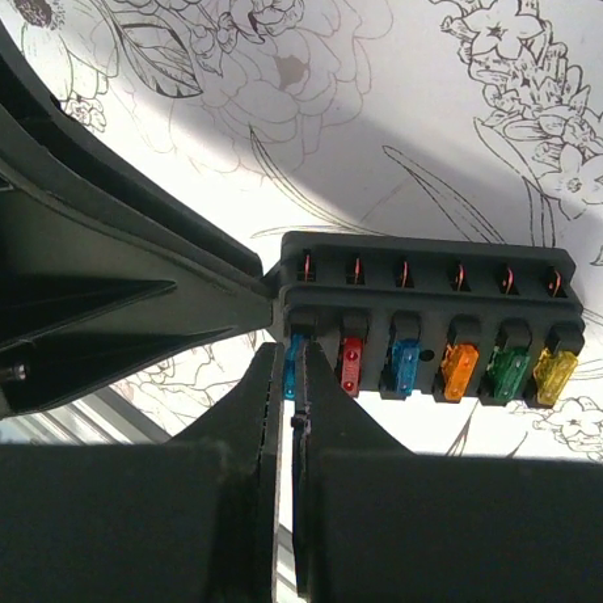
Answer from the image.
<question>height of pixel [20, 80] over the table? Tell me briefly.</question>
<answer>Its height is 8.9 centimeters.</answer>
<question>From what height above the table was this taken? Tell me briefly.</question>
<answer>The camera is at 18.7 centimeters.</answer>
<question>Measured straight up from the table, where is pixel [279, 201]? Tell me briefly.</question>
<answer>It's 0.0 centimeters up.</answer>
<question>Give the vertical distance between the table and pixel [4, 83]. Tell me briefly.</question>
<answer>Its height is 9.2 centimeters.</answer>
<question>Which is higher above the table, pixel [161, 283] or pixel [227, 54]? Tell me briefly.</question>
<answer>Pixel [161, 283] is higher.</answer>
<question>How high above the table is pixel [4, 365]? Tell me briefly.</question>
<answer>It's 12.2 centimeters up.</answer>
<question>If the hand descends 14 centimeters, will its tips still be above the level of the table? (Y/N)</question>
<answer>N</answer>
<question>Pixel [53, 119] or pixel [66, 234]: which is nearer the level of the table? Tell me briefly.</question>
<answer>It's pixel [53, 119].</answer>
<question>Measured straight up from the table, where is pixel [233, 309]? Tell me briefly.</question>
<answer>Its height is 7.3 centimeters.</answer>
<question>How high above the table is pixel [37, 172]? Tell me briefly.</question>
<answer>Its height is 11.1 centimeters.</answer>
